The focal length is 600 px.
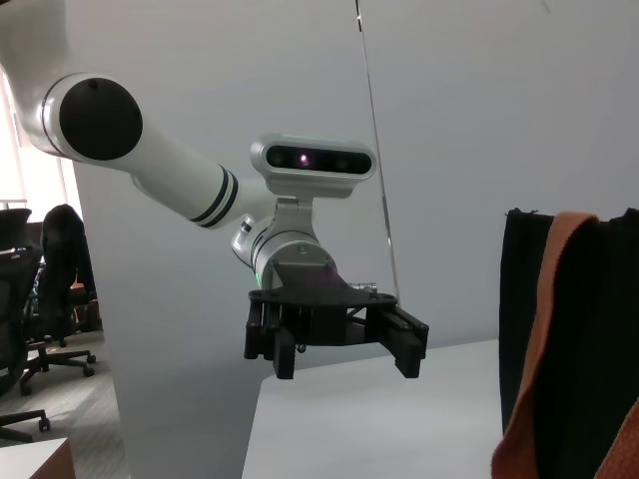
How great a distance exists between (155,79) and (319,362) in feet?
1.453

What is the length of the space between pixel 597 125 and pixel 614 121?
24mm

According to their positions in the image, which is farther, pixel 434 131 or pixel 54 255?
pixel 54 255

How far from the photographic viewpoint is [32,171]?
12.910ft

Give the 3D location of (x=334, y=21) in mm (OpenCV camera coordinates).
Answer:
(11, -292, 808)

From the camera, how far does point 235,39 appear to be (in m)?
0.804

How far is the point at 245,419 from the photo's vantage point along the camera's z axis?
2.770ft

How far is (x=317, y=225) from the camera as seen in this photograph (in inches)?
32.60

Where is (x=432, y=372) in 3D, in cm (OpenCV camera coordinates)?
(13.2, 16.4, 75.4)

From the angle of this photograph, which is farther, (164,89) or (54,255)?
(54,255)

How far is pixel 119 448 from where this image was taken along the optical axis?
207.2 cm

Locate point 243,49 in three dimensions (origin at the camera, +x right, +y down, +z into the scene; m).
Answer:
(-0.110, -0.254, 0.805)

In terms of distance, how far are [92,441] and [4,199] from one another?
8.017 feet

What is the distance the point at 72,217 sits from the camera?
114.95 inches

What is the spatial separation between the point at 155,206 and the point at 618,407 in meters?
0.695

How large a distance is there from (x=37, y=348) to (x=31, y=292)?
19.87 inches

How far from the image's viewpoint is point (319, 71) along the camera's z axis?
81.2 cm

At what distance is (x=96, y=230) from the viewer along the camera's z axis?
816 mm

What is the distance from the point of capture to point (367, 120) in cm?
82.0

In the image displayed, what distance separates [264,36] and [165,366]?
466 mm

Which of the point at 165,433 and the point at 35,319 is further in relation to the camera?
the point at 35,319
